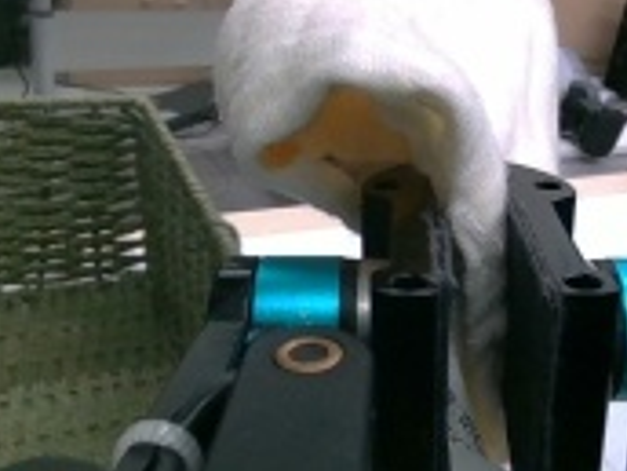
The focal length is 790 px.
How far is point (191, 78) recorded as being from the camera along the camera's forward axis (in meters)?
2.74

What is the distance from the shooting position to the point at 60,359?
16.48 inches

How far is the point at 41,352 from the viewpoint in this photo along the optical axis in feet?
1.38

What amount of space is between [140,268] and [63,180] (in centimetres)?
7.0

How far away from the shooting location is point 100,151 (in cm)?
44.3

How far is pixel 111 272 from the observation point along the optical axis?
0.48 meters

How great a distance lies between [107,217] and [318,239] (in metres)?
0.17

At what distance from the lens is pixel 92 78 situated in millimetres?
2771

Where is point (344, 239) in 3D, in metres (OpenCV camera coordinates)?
(0.024, 0.002, 0.580)

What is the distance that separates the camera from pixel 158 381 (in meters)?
0.41

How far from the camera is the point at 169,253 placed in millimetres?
415

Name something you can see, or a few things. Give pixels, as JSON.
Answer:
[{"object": "cloth", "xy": [413, 67]}]

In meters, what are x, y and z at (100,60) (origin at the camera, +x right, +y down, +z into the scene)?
(-0.524, -0.436, 1.995)
